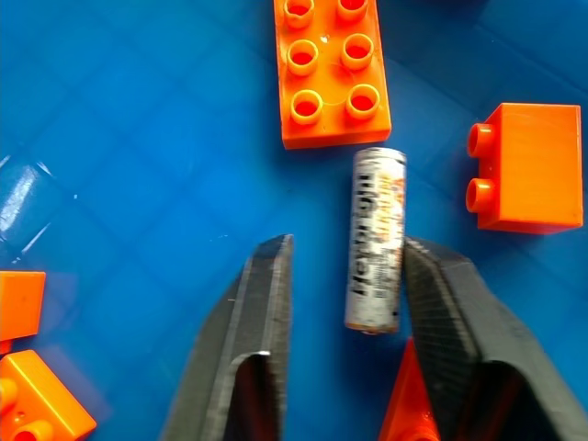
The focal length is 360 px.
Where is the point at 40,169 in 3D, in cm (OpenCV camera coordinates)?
(-8.9, -1.8, 12.9)

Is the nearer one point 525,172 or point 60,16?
point 525,172

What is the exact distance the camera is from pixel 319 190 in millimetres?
113

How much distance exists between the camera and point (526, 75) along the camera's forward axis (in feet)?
0.369

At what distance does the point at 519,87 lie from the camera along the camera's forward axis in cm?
11.2

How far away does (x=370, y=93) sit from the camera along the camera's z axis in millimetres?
101

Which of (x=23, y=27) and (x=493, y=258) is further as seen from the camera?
(x=23, y=27)

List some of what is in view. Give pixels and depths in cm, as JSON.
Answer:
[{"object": "six-stud brick", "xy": [329, 70], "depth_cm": 10.7}]

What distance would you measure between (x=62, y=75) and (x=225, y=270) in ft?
0.323

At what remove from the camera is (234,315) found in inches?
2.62

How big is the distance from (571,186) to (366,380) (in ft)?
0.234

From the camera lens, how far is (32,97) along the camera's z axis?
13.5 cm

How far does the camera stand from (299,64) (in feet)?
0.353

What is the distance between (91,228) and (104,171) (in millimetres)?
20

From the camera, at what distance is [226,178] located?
4.68 inches

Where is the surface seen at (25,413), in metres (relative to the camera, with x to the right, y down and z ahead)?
(-0.074, 0.054, 0.100)

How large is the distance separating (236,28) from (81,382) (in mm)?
129

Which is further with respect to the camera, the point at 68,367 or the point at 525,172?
the point at 68,367
